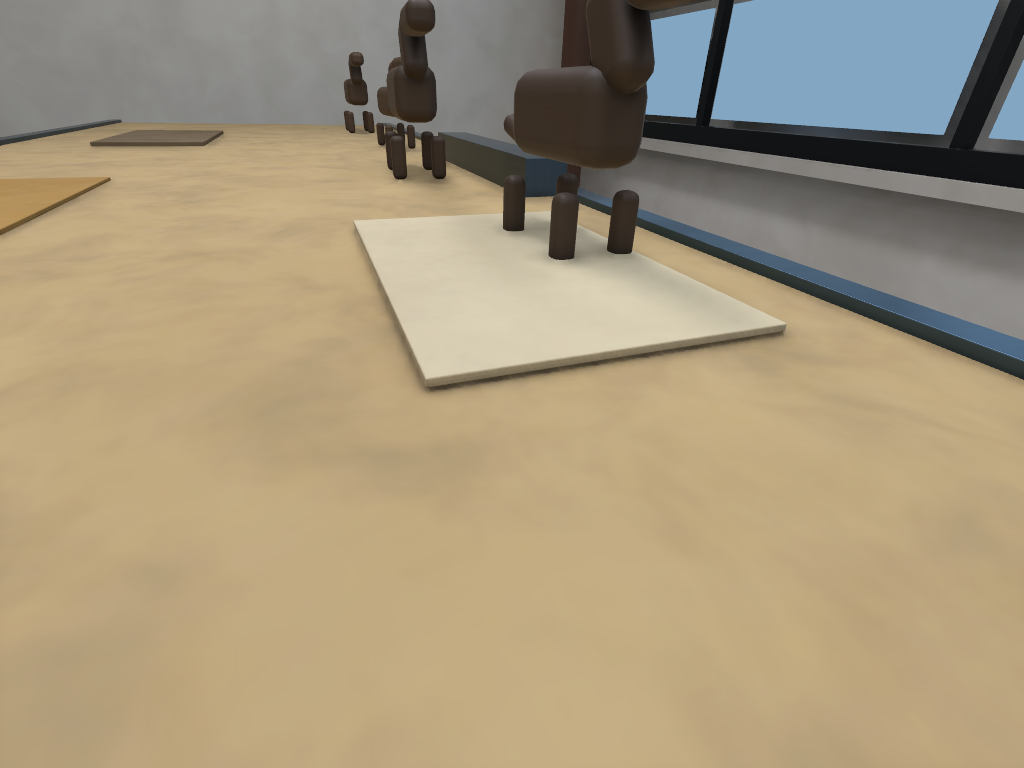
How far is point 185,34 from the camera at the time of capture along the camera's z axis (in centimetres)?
344.7

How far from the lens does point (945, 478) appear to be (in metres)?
0.300

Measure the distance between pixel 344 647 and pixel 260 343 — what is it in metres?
0.313

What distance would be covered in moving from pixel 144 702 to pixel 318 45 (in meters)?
4.618

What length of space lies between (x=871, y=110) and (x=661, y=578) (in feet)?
8.761

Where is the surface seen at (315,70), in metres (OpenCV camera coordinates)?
(-1.493, -2.383, 3.796)

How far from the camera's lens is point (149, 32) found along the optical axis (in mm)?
3379

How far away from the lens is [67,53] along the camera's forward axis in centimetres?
329.0

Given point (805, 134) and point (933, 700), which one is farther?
point (805, 134)

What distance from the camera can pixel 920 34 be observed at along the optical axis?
6.232 ft

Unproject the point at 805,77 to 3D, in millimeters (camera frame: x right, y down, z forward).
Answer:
(1381, -1442, 2351)

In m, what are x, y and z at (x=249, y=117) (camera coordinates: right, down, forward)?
(-1.992, -2.022, 3.790)

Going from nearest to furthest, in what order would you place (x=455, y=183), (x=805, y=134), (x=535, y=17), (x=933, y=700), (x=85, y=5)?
(x=933, y=700)
(x=455, y=183)
(x=805, y=134)
(x=85, y=5)
(x=535, y=17)

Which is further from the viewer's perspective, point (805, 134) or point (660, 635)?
point (805, 134)

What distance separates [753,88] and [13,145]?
3.201m

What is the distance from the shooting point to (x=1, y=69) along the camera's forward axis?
3219mm

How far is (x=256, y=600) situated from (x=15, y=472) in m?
0.188

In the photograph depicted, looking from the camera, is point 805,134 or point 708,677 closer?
point 708,677

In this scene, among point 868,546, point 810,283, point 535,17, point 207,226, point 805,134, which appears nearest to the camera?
point 868,546

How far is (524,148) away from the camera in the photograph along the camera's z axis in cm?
72.2

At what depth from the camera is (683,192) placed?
344.6 centimetres

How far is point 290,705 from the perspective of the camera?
0.179 meters

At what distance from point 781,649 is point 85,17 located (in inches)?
191.62
